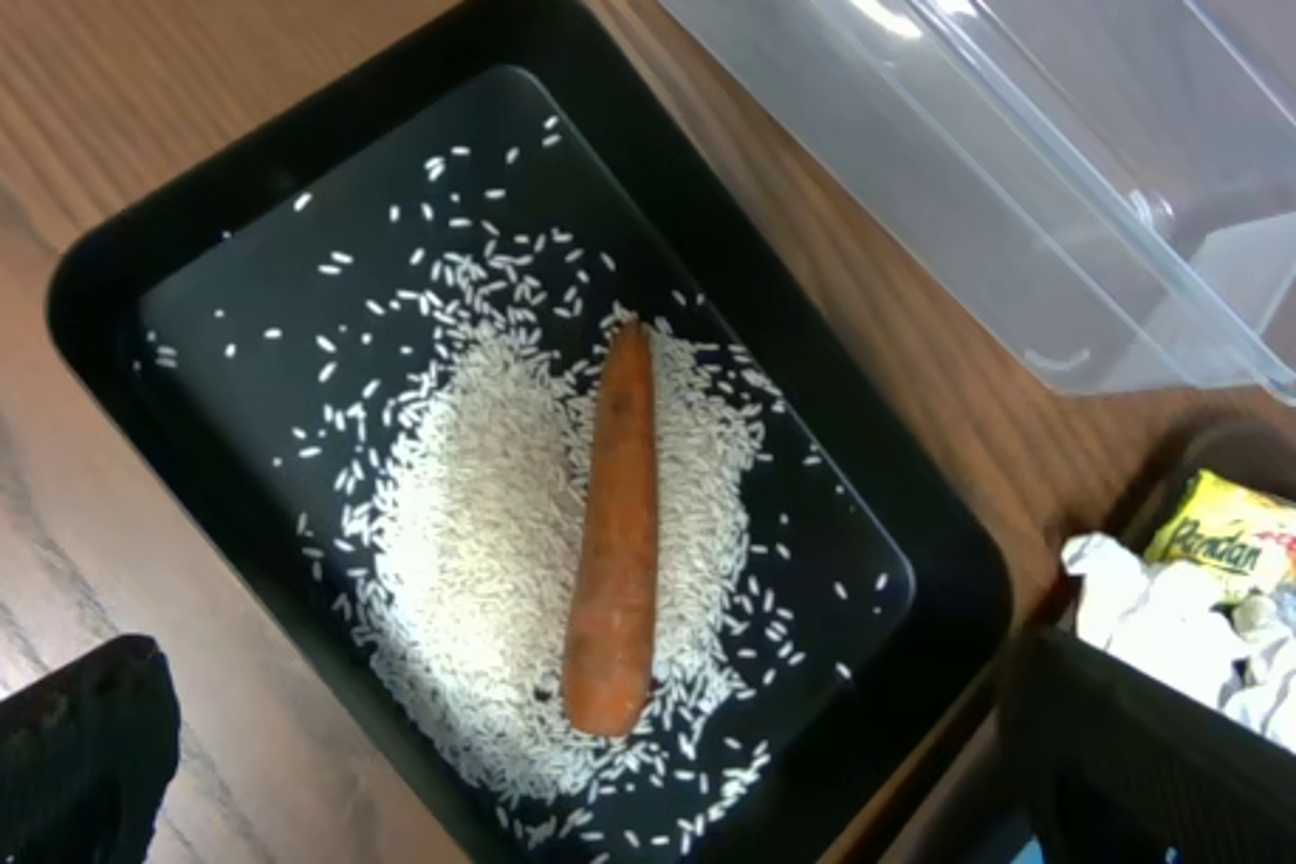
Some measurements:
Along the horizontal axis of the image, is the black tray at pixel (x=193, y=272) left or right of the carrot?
Left.

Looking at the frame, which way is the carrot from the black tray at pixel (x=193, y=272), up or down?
Down.

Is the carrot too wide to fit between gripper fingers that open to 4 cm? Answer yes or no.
No.

